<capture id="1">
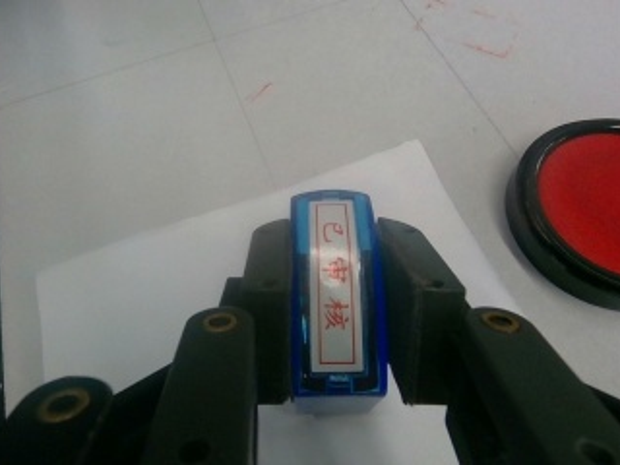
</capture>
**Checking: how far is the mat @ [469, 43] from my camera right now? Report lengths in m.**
0.192

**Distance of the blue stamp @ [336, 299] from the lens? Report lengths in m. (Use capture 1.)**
0.080

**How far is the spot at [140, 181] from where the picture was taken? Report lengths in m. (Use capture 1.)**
0.166

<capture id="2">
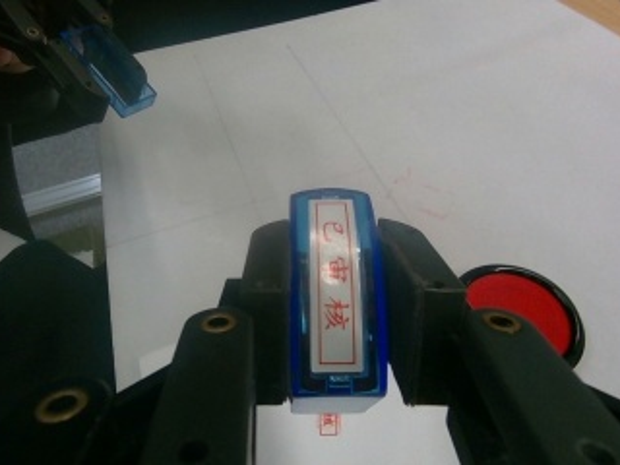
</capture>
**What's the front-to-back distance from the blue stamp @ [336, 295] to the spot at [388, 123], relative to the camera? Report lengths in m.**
0.267

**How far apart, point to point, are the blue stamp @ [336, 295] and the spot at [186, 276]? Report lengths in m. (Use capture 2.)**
0.202

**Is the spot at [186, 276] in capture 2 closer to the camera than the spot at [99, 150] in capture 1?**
No.

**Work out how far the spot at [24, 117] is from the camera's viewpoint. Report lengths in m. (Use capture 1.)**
0.183

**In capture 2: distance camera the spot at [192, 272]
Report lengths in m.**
0.269

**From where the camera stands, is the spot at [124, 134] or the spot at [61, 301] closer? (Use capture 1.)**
spot at [61, 301]

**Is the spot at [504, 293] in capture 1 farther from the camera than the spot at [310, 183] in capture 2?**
No.

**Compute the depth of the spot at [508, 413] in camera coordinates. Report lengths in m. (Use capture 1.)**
0.053

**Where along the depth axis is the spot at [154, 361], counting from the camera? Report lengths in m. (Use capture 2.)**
0.233

